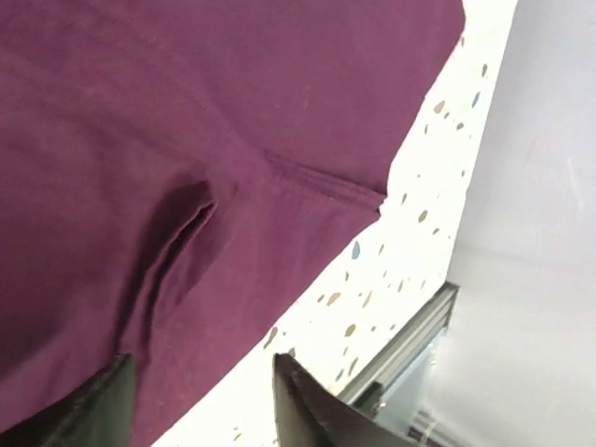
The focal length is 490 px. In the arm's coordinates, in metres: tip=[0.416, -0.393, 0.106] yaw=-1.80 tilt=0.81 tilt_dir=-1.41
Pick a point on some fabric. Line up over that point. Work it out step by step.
Fabric: pixel (87, 168)
Spot straight below the gripper: (66, 256)
Gap right in the image ~ 0.015 m
Gap up in the image ~ 0.034 m
Image right, in the arm's axes = (cos(yaw), sin(yaw)) = (cos(-1.80), sin(-1.80)) = (-0.227, -0.974)
Image up, in the arm's axes = (-sin(yaw), cos(yaw)) = (0.974, -0.227)
Move = gap right * image right + gap up * image up = 0.015 * (-0.227, -0.974) + 0.034 * (0.974, -0.227) = (0.030, -0.022) m
Goal = tip + move = (0.416, -0.393) + (0.030, -0.022) = (0.446, -0.415) m
Length of the move = sqrt(0.030**2 + (-0.022)**2) = 0.037 m
Lined up to begin with (within 0.02 m)? 0.037 >= 0.02, so no
